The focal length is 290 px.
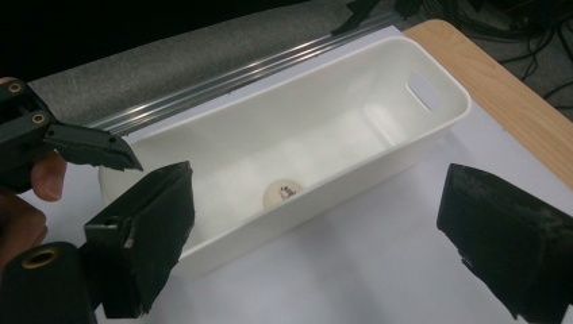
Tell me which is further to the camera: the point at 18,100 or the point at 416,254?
the point at 416,254

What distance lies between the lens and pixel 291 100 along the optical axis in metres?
0.26

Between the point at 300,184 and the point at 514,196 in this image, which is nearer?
the point at 514,196

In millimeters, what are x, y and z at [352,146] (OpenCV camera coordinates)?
(71, -16, 318)

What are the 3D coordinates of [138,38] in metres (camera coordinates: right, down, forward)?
(-0.563, -0.471, 1.114)

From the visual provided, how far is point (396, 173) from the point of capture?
29.2 centimetres

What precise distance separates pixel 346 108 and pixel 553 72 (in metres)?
1.37

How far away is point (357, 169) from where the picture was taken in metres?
0.21

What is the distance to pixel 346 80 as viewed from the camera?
0.28m

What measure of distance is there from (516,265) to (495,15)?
1719mm

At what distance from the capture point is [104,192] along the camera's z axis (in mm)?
202

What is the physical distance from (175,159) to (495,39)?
153.1cm

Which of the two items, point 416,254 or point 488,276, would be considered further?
point 416,254

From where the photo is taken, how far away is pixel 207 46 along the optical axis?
129.9 cm

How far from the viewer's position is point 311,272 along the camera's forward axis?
0.861ft

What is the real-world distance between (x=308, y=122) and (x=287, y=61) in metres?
1.02

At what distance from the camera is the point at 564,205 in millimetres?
286
